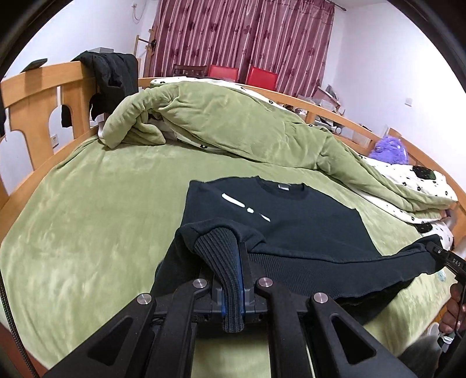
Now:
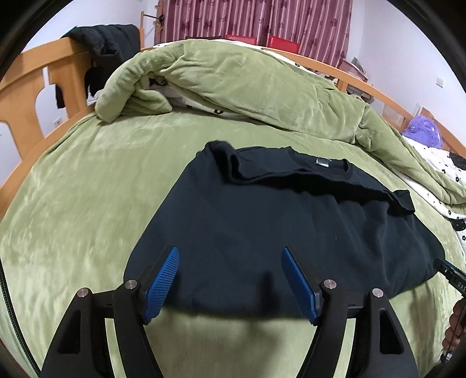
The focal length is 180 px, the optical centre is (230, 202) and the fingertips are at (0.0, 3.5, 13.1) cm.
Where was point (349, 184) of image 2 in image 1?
[304, 203]
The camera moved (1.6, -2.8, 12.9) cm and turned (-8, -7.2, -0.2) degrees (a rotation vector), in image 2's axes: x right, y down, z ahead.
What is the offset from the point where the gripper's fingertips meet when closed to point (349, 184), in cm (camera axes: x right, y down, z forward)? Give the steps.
Same point in image 1: (304, 203)
Lens distortion: too large to triangulate
Depth ~ 24.7 cm
Right of the camera ~ 19.6 cm
Down from the camera ~ -3.0 cm
From the fingertips = (right, down, depth) - fingertips = (19.6, -3.0, 24.7) - (0.0, 3.5, 13.1) = (19.6, -6.5, 11.6) cm
Would closing now pinch that exact spot? no
